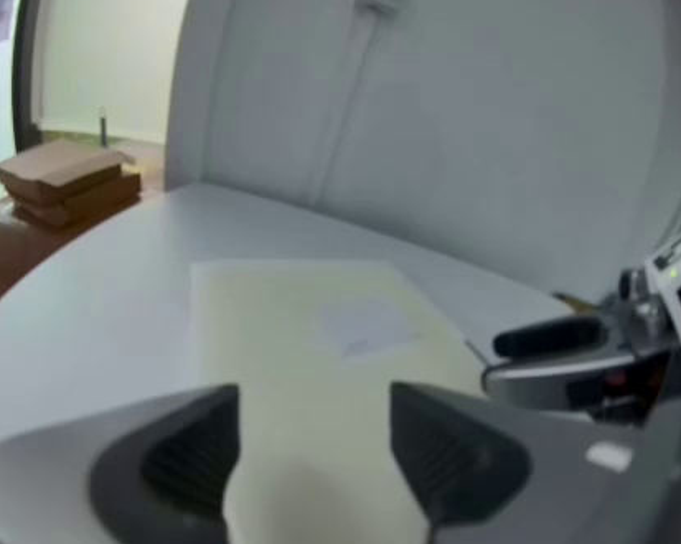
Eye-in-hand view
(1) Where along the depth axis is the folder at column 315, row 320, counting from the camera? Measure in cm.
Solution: 20.7 centimetres.
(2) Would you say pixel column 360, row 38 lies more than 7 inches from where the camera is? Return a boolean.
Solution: True
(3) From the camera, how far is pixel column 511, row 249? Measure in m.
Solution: 0.719 metres.
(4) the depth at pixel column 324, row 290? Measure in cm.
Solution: 24.2 centimetres.
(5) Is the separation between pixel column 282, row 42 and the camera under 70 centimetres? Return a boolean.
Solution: True
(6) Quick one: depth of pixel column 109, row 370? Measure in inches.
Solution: 5.8 inches.
